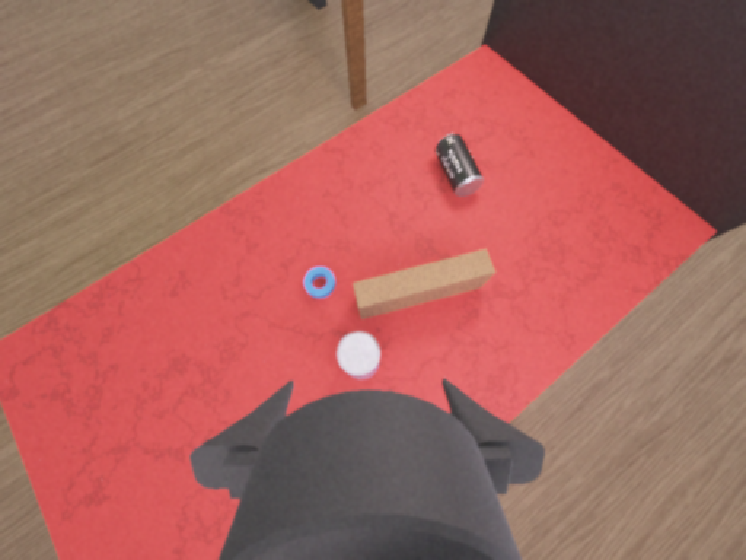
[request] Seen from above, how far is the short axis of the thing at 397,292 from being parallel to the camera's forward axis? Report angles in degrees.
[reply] 15 deg
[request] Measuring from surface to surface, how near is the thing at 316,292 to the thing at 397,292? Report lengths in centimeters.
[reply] 4.5 cm
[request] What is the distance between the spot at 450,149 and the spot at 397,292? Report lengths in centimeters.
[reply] 34.1 cm
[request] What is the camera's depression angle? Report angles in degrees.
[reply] 71 deg
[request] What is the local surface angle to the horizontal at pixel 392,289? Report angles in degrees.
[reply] 1 deg
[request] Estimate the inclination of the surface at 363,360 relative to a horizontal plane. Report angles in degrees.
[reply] 1 deg
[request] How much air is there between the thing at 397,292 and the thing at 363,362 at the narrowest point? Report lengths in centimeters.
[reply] 4.4 cm
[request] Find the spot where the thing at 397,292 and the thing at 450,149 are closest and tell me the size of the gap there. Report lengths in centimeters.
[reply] 15.6 cm
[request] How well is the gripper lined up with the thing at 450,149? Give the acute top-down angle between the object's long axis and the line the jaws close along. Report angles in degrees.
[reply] 72 deg
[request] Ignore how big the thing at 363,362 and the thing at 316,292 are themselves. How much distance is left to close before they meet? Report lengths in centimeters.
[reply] 10.9 cm
